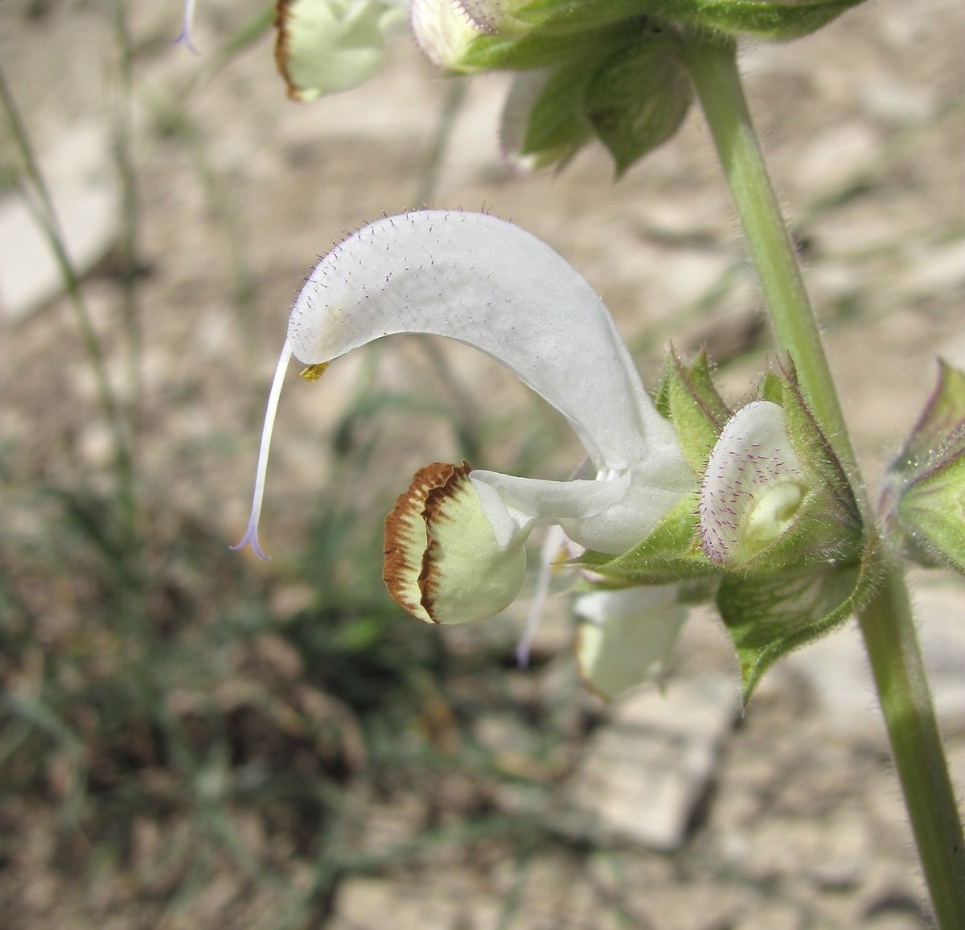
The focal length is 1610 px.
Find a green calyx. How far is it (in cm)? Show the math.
Position in the image: (753, 518)
Endpoints: (701, 352), (791, 648)
Apparent span = √((791 - 701)² + (648 - 352)²) = 309 px
Actual span ≈ 2.1 cm
Distance from the camera = focal length × actual span / apparent span = 1610 × 2.1 / 309 = 10.9 cm
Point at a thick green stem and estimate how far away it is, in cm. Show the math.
Position in the image: (764, 231)
Endpoints: (704, 43), (845, 462)
Apparent span = √((845 - 704)² + (462 - 43)²) = 442 px
Actual span ≈ 3.3 cm
Distance from the camera = focal length × actual span / apparent span = 1610 × 3.3 / 442 = 12.0 cm
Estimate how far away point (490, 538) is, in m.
0.11
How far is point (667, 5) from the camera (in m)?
0.12
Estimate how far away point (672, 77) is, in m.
0.13
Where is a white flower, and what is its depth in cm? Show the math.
Position in the image: (527, 342)
Endpoints: (389, 218), (597, 550)
Apparent span = √((597 - 389)² + (550 - 218)²) = 392 px
Actual span ≈ 2.8 cm
Distance from the camera = focal length × actual span / apparent span = 1610 × 2.8 / 392 = 11.5 cm
